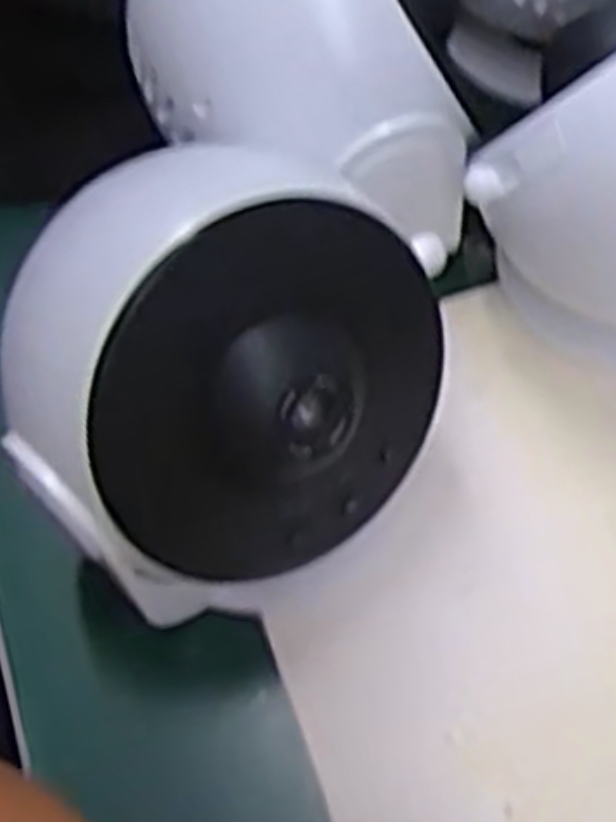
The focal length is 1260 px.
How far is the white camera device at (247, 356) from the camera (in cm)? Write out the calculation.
Edges: (183, 144), (183, 623)
True span ≈ 12.3 cm
Span in the image = 623 - 144 = 479 px
Distance = focal length * true span / span in the image = 1260 * 12.3 / 479 = 32.4 cm
